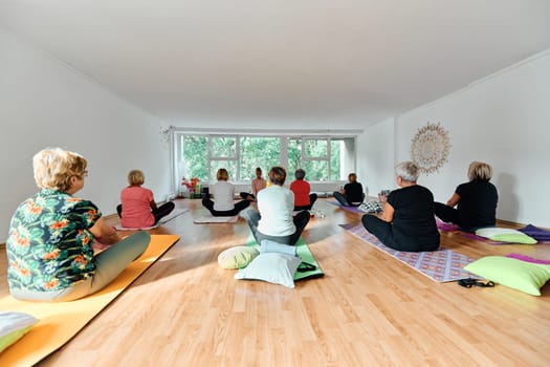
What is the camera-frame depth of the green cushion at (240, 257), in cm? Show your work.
Edge pixels: (217, 256), (257, 254)
Real size across the line of sight: about 33.9 cm
Size in the image = sqrt((257 - 217)^2 + (256 - 254)^2) = 40 px
Focal length: about 270 px
Distance = focal length * real size / size in the image = 270 * 33.9 / 40 = 228.8 cm
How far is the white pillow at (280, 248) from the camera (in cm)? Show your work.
Edge pixels: (259, 246), (296, 249)
Real size across the line of sight: about 33.4 cm
Size in the image = sqrt((296 - 259)^2 + (249 - 246)^2) = 37 px
Distance = focal length * real size / size in the image = 270 * 33.4 / 37 = 243.7 cm
